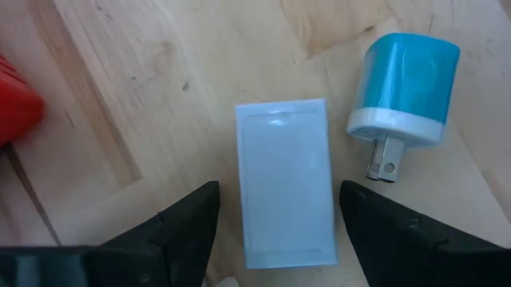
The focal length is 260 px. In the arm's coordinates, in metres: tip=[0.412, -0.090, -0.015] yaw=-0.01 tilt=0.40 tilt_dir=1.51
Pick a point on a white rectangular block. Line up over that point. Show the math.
White rectangular block: at (285, 179)
Going straight down, the gripper lands at: (281, 190)
Error right in the image ~ -0.001 m
Error up in the image ~ 0.006 m
Image right, in the arm's axes = (cos(yaw), sin(yaw)) = (cos(-0.01), sin(-0.01)) = (1.000, -0.010)
Image up, in the arm's axes = (-sin(yaw), cos(yaw)) = (0.010, 1.000)
Move = error right * image right + error up * image up = -0.001 * (1.000, -0.010) + 0.006 * (0.010, 1.000) = (-0.001, 0.006) m
Target = tip + move = (0.412, -0.090) + (-0.001, 0.006) = (0.411, -0.084) m
Length of the move = sqrt((-0.001)**2 + 0.006**2) = 0.006 m
Lined up before the move (within 0.02 m)? 0.006 < 0.02, so yes
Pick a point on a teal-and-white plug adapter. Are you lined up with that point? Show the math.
Teal-and-white plug adapter: at (403, 84)
Going straight down, the gripper lands at: (281, 190)
Error right in the image ~ 0.037 m
Error up in the image ~ 0.038 m
Image right, in the arm's axes = (cos(yaw), sin(yaw)) = (cos(-0.01), sin(-0.01)) = (1.000, -0.010)
Image up, in the arm's axes = (-sin(yaw), cos(yaw)) = (0.010, 1.000)
Move = error right * image right + error up * image up = 0.037 * (1.000, -0.010) + 0.038 * (0.010, 1.000) = (0.037, 0.038) m
Target = tip + move = (0.412, -0.090) + (0.037, 0.038) = (0.449, -0.052) m
Length of the move = sqrt(0.037**2 + 0.038**2) = 0.053 m
Lined up (within 0.02 m)? 0.053 >= 0.02, so no
